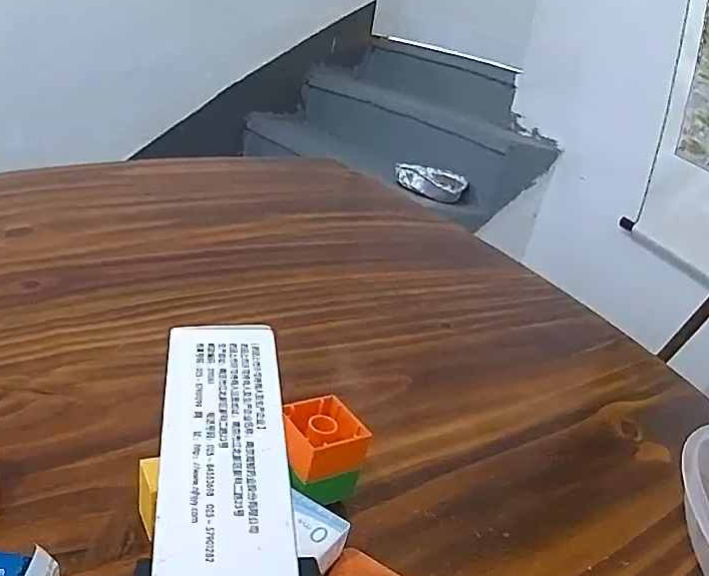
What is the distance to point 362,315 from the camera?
467mm

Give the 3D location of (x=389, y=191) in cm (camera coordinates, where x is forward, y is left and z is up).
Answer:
(82.6, -5.0, 13.0)

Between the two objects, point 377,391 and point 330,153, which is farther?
point 330,153

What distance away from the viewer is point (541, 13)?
1582 millimetres

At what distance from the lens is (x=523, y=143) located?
1.535 meters

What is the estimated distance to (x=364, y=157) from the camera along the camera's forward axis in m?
1.809

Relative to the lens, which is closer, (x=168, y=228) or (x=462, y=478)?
(x=462, y=478)

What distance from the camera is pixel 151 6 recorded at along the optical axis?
5.657 ft

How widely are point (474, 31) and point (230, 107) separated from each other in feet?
2.830

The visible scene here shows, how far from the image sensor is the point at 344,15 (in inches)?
84.22

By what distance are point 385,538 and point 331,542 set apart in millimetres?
52

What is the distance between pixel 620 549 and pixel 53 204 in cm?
56.9

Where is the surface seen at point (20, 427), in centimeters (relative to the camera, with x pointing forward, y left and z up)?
(27.4, 16.9, -6.7)

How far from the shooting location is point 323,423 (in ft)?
0.885

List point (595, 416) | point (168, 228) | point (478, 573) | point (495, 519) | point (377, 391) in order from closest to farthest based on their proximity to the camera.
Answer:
point (478, 573)
point (495, 519)
point (377, 391)
point (595, 416)
point (168, 228)

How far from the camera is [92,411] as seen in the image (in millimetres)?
298

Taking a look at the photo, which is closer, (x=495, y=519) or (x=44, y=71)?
(x=495, y=519)

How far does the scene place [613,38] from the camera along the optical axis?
139.3 cm

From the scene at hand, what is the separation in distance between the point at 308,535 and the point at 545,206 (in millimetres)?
1567

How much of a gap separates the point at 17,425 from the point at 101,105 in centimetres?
174.5

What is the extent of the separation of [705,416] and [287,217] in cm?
44.6

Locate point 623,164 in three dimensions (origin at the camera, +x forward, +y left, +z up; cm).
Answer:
(143.2, -68.1, 33.2)

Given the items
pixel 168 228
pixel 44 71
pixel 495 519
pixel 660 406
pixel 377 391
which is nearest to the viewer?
pixel 495 519
